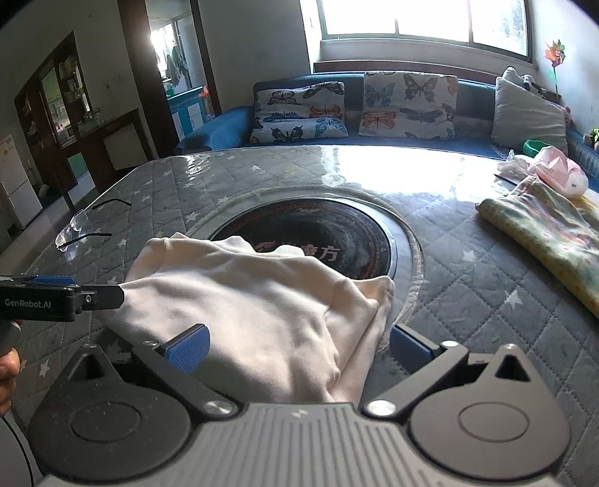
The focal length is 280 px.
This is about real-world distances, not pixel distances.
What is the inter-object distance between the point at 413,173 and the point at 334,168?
0.459 feet

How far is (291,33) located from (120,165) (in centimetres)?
233.9

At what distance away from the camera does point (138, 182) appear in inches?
23.66

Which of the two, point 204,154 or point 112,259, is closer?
point 112,259

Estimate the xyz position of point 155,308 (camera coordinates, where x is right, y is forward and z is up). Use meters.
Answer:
(-0.140, 0.241, -0.048)

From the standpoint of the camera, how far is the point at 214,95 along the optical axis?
6.338ft

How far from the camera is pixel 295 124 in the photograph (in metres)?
1.582

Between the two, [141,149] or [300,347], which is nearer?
[300,347]

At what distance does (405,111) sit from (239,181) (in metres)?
1.453

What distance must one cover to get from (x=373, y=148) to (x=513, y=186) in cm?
29.3

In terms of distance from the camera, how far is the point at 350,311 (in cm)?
22.6

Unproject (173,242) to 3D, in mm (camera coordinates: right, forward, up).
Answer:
(-154, 316, 21)

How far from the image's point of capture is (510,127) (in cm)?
122.5

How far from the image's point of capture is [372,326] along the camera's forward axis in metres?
0.219

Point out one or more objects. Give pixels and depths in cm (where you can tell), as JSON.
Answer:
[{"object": "wide window", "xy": [423, 19]}, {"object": "blue sofa", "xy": [471, 93], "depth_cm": 131.5}, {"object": "grey pillow", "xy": [528, 112]}, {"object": "dark wooden cabinet", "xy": [60, 96]}]

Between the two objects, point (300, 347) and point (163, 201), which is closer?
point (300, 347)

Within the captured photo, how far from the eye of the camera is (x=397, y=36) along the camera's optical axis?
1.798 m

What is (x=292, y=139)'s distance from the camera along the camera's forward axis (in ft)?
5.166
